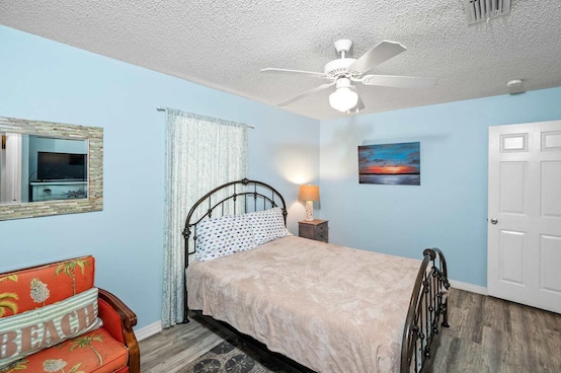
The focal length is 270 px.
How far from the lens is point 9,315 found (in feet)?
5.82

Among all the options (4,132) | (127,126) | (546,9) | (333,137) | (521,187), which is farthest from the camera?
(333,137)

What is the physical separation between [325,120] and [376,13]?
3196mm

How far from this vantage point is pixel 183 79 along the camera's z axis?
9.24 ft

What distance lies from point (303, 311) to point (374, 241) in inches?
110

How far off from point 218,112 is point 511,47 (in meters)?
2.81

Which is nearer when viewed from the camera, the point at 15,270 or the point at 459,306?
the point at 15,270

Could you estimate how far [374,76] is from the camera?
1.79m

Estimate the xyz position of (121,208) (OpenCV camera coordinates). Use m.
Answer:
(-1.40, 0.19, 2.45)

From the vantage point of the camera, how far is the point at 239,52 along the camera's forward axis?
2.12 m

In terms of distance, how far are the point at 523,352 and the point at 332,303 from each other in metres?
1.88

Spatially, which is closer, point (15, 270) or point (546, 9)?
point (546, 9)

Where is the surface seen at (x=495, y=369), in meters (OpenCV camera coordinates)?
(1.70, 1.43, 2.04)

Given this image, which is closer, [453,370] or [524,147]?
[453,370]

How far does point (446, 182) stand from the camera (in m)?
3.51

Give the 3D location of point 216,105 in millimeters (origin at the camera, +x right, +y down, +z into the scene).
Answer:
(-742, -950, 3136)

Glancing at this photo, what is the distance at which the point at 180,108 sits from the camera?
112 inches

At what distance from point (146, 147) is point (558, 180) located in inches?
169

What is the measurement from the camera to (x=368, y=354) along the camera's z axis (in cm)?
146

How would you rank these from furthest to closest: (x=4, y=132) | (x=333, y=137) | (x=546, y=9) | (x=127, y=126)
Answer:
(x=333, y=137) > (x=127, y=126) > (x=4, y=132) > (x=546, y=9)

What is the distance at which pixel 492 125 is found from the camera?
3149 mm

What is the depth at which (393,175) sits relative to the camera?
3944 millimetres

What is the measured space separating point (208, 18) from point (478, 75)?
8.30 ft
